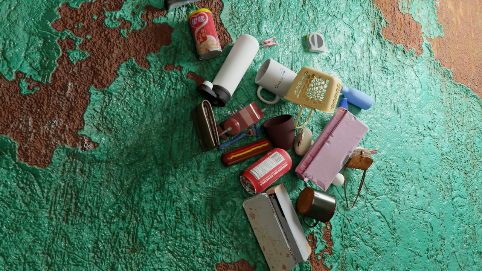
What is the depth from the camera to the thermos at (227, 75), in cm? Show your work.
Edge pixels: (257, 40), (208, 99)
Actual size across the line of sight ≈ 21.3 cm
Apparent size = sqrt((257 - 208)^2 + (99 - 40)^2) = 77 px
Focal length ≈ 350 px
Depth = focal length * actual size / apparent size = 350 * 21.3 / 77 = 96.8 cm
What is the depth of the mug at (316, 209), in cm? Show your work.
Edge pixels: (311, 187), (311, 227)
Actual size across the line of sight ≈ 11.4 cm
Apparent size = 227 - 187 = 40 px
Depth = focal length * actual size / apparent size = 350 * 11.4 / 40 = 99.8 cm
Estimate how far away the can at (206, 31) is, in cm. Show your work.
Edge pixels: (197, 9), (211, 58)
Actual size across the line of sight ≈ 13.9 cm
Apparent size = sqrt((211 - 197)^2 + (58 - 9)^2) = 51 px
Depth = focal length * actual size / apparent size = 350 * 13.9 / 51 = 95.4 cm
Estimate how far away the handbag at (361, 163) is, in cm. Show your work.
Edge pixels: (373, 149), (349, 209)
Actual size across the line of sight ≈ 19.9 cm
Apparent size = sqrt((373 - 349)^2 + (209 - 149)^2) = 65 px
Depth = focal length * actual size / apparent size = 350 * 19.9 / 65 = 107.2 cm
